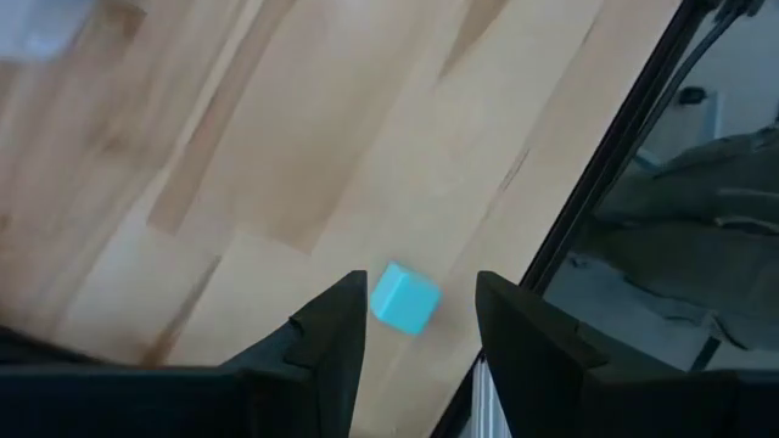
jaw tip to the teal cube @ (x=404, y=299) distance: 143 mm.
